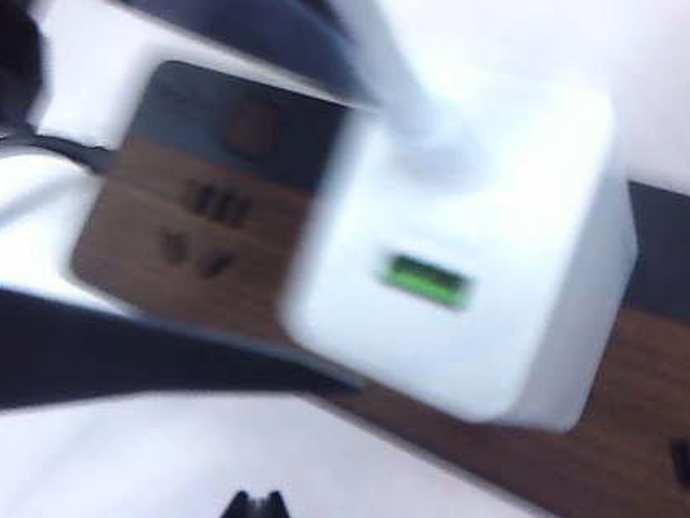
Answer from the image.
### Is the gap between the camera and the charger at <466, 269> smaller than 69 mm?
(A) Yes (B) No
B

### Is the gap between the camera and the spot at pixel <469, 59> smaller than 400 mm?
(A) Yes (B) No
A

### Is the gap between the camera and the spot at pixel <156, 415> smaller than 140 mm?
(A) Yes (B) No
B

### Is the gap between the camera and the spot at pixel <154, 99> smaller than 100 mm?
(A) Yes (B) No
B

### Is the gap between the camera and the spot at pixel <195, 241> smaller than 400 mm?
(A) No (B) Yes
B

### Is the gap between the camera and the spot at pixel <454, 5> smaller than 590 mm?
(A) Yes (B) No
A

